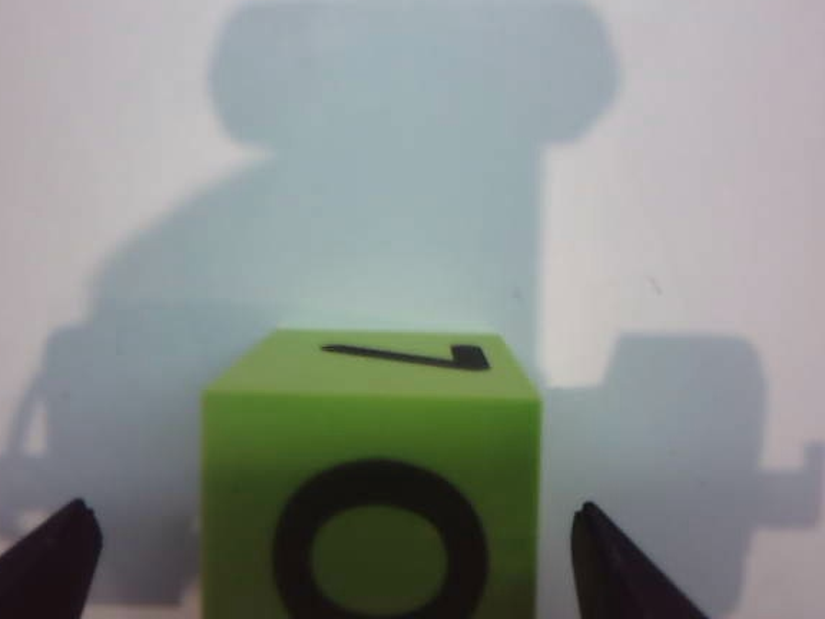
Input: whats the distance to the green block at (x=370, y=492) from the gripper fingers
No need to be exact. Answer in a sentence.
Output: The gap is 7mm.
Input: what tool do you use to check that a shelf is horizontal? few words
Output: a spirit level
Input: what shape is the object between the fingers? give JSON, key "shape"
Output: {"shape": "cube"}
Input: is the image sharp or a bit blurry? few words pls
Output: a bit blurry overall
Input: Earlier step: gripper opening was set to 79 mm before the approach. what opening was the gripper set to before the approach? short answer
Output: 79 mm
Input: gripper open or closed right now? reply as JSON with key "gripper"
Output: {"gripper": "open"}
